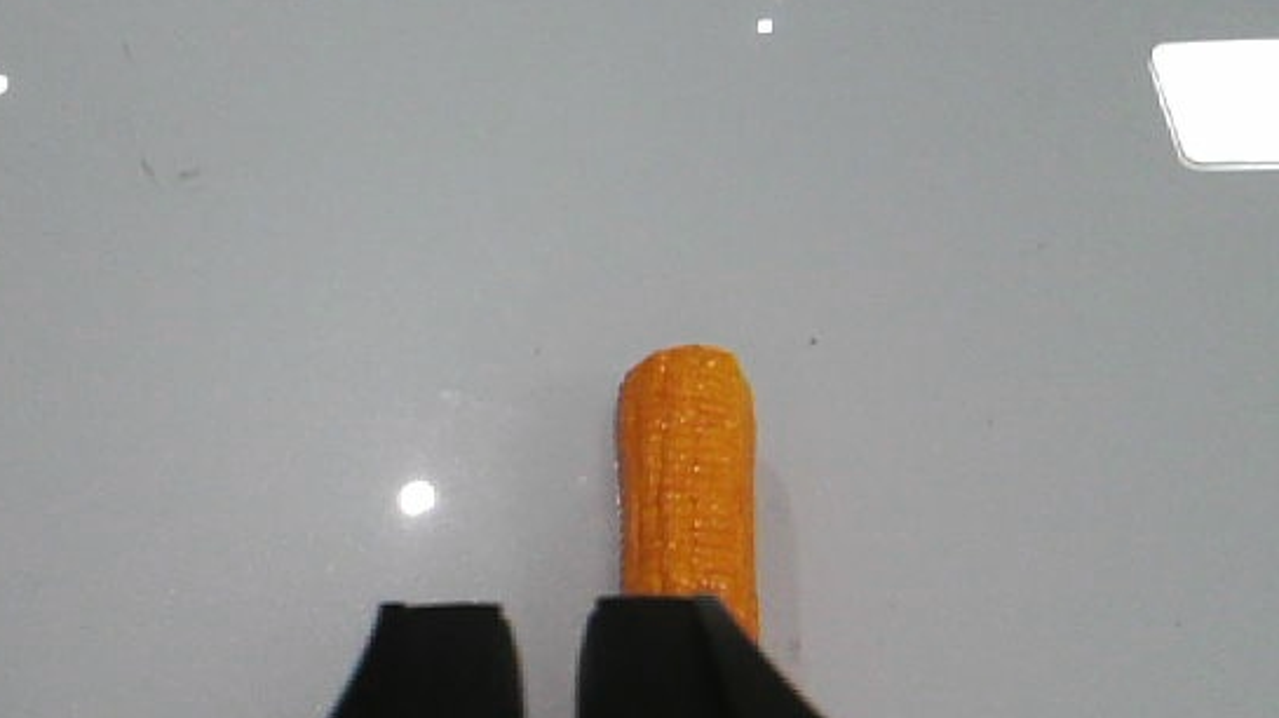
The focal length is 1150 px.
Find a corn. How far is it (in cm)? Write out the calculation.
Location: (693, 468)
Edge pixels: (619, 495), (755, 493)
Size in pixels = sqrt((755 - 619)^2 + (495 - 493)^2) = 136 px
True size ≈ 4.0 cm
Depth = focal length * true size / size in pixels = 1150 * 4.0 / 136 = 33.8 cm
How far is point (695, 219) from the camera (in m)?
0.456
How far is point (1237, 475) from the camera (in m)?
0.364
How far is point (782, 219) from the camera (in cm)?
45.1
